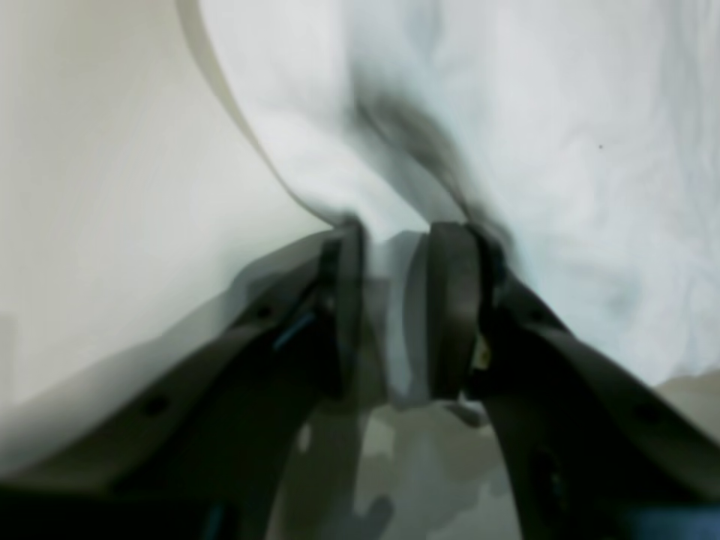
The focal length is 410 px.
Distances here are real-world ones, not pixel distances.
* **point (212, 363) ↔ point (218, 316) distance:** 4.9 cm
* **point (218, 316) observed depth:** 11.9 cm
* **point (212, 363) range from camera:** 7.2 cm
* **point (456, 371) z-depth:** 9.2 cm
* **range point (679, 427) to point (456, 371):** 4.6 cm
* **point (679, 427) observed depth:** 5.3 cm
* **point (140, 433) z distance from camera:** 5.8 cm
